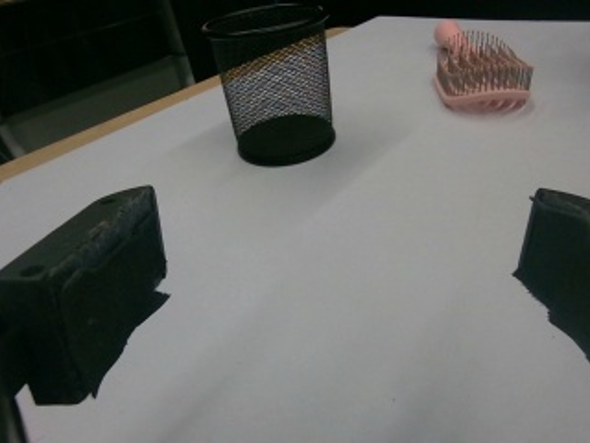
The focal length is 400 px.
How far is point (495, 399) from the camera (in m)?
0.150
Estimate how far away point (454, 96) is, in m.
0.360
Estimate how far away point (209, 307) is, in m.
0.205
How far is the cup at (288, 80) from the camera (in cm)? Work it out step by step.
Physical size ≈ 7.8 cm
Edge pixels: (226, 99), (327, 69)
Size in the image = √((327 - 226)² + (99 - 69)²) = 105 px
Distance = focal length · physical size / size in the image = 400 · 7.8 / 105 = 29.7 cm
